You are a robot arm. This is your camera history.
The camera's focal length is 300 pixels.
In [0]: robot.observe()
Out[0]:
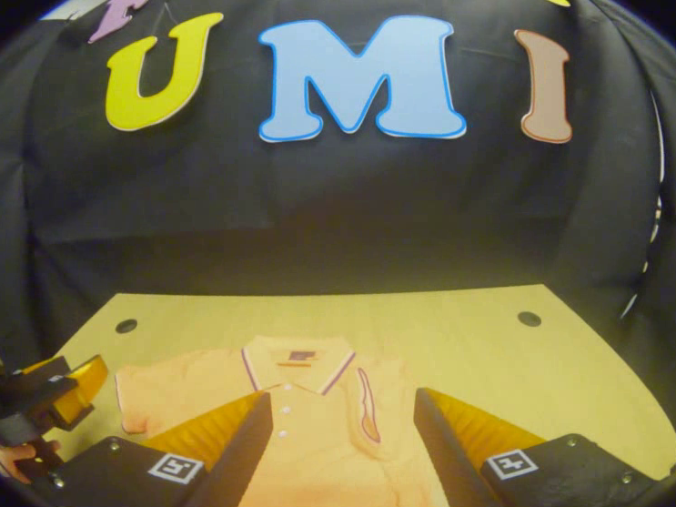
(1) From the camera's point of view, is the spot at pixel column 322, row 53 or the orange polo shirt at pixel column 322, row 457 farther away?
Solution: The spot at pixel column 322, row 53
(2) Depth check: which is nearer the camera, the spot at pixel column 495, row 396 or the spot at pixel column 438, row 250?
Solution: The spot at pixel column 495, row 396
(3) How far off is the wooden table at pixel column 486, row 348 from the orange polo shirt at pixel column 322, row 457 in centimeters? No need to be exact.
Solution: 32 cm
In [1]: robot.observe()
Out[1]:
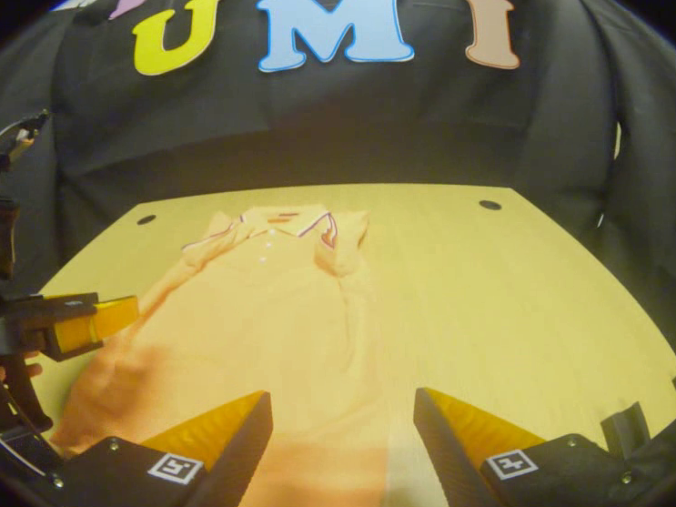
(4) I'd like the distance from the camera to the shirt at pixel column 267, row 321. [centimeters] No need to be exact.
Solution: 32 cm
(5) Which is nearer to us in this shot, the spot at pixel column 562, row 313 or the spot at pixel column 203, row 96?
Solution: The spot at pixel column 562, row 313
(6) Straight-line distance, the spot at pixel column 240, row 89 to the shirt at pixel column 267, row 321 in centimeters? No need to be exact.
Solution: 61 cm
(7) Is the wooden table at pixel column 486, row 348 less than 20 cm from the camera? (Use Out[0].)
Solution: No
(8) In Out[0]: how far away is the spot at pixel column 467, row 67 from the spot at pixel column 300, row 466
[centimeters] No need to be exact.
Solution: 71 cm
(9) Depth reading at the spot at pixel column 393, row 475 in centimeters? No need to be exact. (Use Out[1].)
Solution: 16 cm
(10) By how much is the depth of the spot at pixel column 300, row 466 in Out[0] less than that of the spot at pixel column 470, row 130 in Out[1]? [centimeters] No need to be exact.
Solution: 38 cm
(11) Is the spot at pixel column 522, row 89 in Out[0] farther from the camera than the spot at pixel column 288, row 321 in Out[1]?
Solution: Yes
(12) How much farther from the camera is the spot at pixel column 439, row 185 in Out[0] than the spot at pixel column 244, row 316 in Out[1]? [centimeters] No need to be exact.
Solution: 16 cm
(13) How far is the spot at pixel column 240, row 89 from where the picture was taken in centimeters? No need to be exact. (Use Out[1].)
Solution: 57 cm
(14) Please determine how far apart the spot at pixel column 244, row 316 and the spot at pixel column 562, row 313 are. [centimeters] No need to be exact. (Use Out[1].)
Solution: 41 cm
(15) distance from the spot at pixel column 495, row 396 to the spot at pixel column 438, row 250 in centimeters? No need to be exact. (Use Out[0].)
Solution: 33 cm
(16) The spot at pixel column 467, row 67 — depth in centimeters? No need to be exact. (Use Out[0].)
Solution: 38 cm
